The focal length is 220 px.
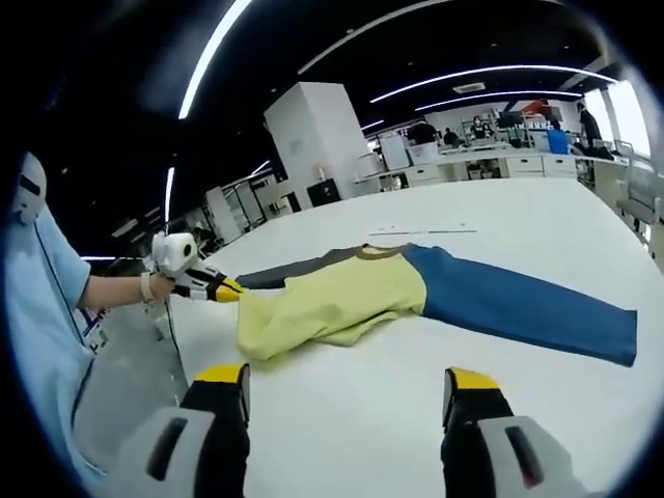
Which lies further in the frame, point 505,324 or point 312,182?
point 312,182

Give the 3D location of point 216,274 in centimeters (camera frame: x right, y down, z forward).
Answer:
(-23.6, 1.4, 35.8)

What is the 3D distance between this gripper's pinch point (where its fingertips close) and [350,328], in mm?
158

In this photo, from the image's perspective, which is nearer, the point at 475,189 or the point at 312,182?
the point at 475,189

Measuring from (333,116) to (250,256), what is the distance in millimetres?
2818

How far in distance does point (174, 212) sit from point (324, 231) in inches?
227.18

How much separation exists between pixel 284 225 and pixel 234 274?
0.638 metres

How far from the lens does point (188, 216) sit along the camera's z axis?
182.28 inches

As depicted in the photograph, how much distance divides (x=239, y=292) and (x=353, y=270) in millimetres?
225

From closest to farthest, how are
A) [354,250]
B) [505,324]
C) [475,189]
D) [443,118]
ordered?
[505,324] → [354,250] → [475,189] → [443,118]

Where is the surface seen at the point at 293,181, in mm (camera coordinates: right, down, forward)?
(-823, -1399, 3308)

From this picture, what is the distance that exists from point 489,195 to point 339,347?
686 millimetres

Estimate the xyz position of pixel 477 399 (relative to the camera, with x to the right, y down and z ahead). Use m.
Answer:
(0.055, 0.055, 0.065)

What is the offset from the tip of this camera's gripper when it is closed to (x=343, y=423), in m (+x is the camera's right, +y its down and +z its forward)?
(-0.011, 0.093, 0.041)

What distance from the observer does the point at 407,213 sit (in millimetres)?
689

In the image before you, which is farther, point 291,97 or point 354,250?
point 291,97

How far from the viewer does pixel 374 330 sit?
0.907 feet

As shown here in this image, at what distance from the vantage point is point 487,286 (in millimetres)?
256

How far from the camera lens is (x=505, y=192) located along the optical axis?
1.875 feet

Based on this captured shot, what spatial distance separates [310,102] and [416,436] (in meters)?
3.361

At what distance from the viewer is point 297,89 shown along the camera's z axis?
2.315 m

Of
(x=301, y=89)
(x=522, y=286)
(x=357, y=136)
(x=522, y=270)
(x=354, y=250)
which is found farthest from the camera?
(x=357, y=136)

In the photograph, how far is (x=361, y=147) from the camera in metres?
3.125

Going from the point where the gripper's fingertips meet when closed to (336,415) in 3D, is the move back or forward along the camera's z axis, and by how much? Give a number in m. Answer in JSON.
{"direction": "forward", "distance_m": 0.053}

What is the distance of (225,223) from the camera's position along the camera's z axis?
16.819 ft

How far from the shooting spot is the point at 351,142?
2969 millimetres

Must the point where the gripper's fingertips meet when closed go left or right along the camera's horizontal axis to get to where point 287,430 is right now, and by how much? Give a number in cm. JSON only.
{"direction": "left", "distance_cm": 6.9}
